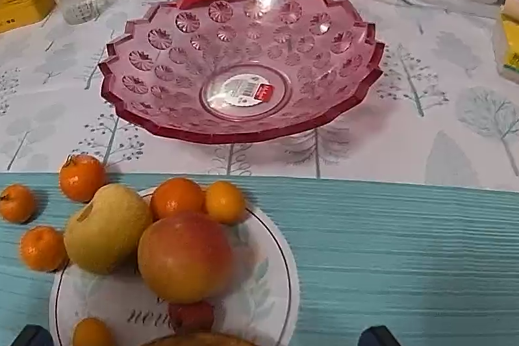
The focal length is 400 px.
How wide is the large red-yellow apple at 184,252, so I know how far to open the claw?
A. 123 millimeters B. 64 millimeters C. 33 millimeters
B
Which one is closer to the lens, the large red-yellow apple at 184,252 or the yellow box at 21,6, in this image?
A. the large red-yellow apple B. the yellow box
A
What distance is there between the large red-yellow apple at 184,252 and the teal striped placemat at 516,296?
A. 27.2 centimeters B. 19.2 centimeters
A
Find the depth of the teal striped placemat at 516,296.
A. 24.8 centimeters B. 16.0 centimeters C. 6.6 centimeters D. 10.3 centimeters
A
